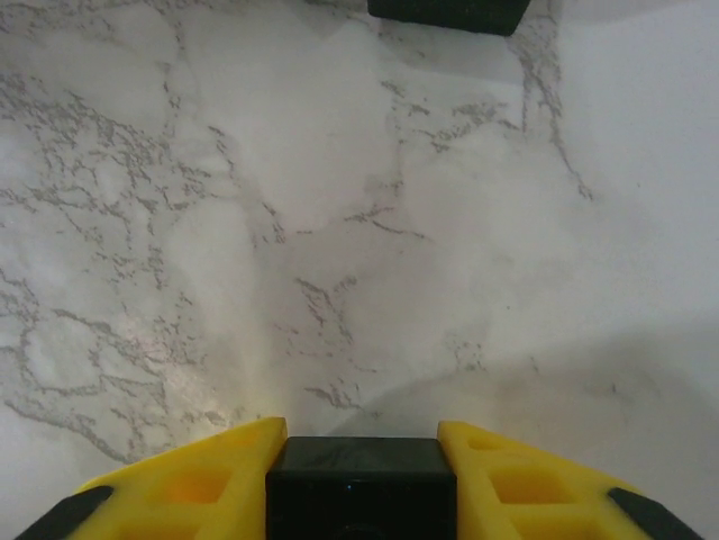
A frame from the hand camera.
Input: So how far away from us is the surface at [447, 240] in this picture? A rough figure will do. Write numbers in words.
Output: four inches
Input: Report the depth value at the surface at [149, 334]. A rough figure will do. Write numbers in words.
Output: four inches
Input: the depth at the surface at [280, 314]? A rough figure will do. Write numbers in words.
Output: four inches
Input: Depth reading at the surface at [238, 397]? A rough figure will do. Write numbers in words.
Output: four inches
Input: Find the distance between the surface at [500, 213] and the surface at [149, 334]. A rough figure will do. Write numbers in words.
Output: three inches
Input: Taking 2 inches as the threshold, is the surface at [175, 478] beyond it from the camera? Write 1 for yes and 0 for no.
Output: 1
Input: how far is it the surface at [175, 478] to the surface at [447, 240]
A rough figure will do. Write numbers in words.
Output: three inches
